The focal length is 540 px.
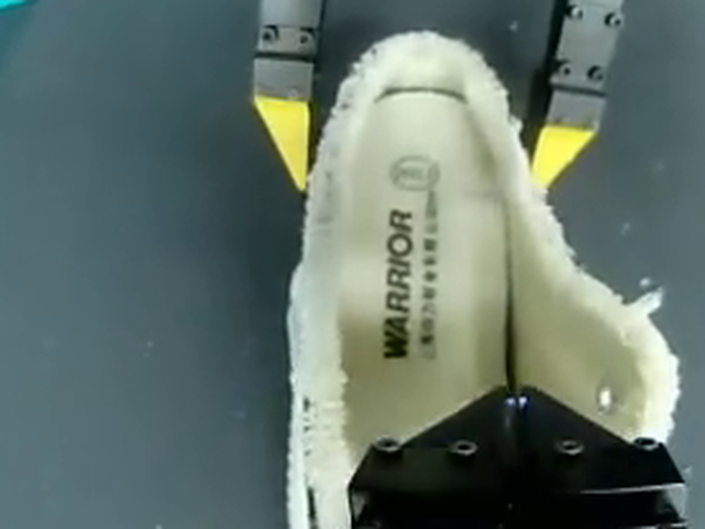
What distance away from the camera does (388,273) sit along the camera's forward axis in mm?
183

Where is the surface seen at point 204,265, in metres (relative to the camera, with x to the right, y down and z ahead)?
(-0.060, 0.002, 0.210)

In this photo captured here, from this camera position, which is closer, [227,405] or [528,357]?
[528,357]

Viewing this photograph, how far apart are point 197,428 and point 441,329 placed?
4.22 inches

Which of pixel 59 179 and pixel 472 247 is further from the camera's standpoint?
pixel 59 179

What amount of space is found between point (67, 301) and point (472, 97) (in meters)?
0.184

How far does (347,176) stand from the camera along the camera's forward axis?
166mm

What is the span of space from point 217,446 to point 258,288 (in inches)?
2.58

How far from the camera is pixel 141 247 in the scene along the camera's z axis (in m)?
0.211

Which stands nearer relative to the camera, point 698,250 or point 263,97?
point 263,97

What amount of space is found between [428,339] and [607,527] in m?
0.113

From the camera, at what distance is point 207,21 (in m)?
0.219

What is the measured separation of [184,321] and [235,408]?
1.51 inches

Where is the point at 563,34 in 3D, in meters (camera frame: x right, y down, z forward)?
(0.065, -0.074, 0.151)

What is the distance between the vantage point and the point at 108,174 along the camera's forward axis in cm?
21.3

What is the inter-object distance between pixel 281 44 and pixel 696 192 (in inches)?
7.71

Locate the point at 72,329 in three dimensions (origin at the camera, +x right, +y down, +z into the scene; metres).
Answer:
(-0.122, 0.030, 0.207)

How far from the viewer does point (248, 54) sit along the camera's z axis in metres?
0.218

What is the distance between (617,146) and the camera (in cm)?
21.5

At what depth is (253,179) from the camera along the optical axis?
0.700 ft

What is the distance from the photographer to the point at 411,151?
18.5 cm
